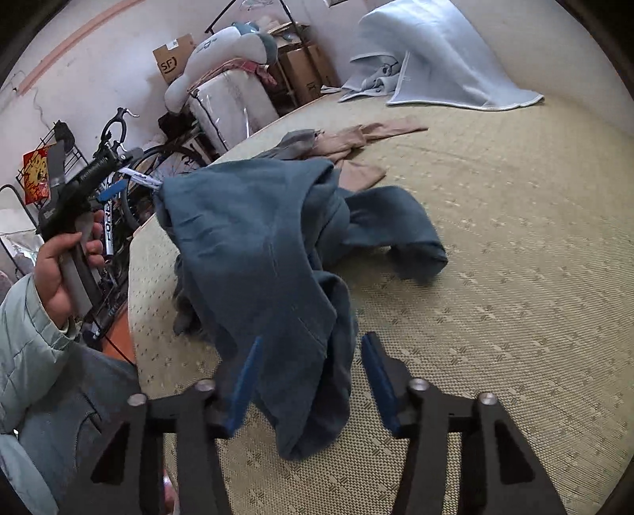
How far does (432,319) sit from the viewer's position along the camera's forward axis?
0.188m

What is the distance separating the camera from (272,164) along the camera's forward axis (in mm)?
230

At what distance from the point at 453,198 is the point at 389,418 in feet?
0.926

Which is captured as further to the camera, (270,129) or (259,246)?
(270,129)

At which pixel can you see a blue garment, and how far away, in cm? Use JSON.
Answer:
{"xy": [253, 253], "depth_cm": 16.5}

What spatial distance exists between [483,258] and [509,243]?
0.135 ft

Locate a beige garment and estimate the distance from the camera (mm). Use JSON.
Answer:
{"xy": [356, 138], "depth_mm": 400}

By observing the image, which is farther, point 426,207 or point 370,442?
point 426,207

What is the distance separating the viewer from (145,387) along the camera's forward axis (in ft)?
0.870

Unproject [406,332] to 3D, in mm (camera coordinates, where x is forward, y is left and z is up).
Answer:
(191, -79, -48)

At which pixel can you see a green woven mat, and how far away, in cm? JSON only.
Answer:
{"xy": [495, 277], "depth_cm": 18.2}

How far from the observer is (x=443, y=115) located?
1.387 ft

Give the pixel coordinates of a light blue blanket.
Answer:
(432, 51)

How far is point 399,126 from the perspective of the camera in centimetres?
43.2

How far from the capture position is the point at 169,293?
1.227ft

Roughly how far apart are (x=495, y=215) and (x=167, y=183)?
0.416m

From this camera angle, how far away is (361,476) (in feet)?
0.433

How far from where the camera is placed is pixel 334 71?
1158 mm

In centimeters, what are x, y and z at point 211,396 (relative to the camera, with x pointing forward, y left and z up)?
(7.0, 3.4, -4.1)

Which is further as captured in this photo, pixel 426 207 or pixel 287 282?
pixel 426 207

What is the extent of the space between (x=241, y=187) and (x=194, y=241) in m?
0.072
